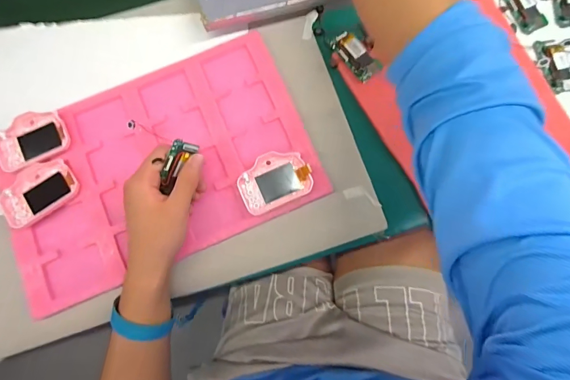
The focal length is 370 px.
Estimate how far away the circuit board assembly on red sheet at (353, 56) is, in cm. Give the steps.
Opposite edges: (335, 38), (376, 73)
Actual span: about 6.9 cm
Apparent span = sqrt((376 - 335)^2 + (73 - 38)^2) = 54 px
Depth = focal length * actual span / apparent span = 370 * 6.9 / 54 = 47.3 cm
